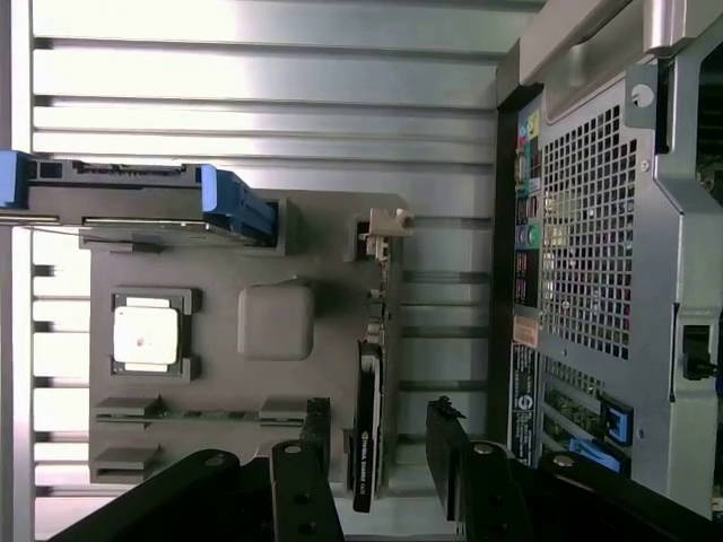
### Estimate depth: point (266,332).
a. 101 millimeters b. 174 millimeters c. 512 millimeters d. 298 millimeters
b.

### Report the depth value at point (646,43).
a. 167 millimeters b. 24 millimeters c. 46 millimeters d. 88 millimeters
a.

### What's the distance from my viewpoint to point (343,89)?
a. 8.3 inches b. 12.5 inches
b.

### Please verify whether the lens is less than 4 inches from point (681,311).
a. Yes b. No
b.

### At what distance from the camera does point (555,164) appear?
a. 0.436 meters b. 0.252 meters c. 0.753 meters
b.

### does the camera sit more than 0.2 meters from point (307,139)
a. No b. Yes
b.

